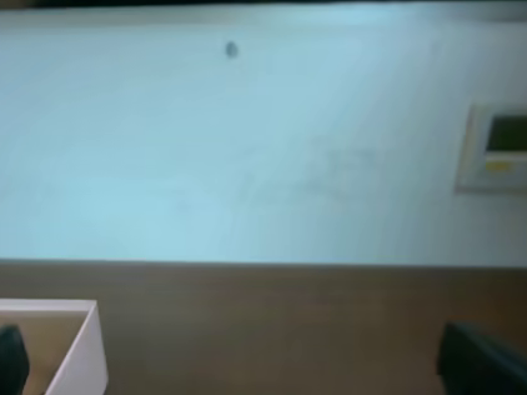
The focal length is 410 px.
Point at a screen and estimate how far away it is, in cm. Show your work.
Position in the image: (512, 144)
Endpoints: (518, 114), (518, 150)
Apparent size = 150 - 114 = 36 px
True size ≈ 5.2 cm
Distance = focal length * true size / apparent size = 410 * 5.2 / 36 = 59.2 cm
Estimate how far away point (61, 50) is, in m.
0.576
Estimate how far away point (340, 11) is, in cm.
53.2
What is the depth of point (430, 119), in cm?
57.4
